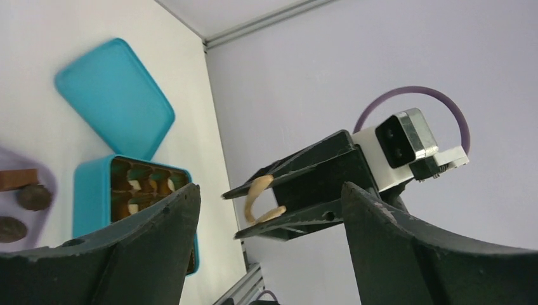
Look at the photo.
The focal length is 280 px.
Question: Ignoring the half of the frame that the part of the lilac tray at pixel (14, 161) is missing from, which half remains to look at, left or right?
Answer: Left.

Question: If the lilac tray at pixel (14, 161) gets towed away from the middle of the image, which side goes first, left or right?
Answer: Left.

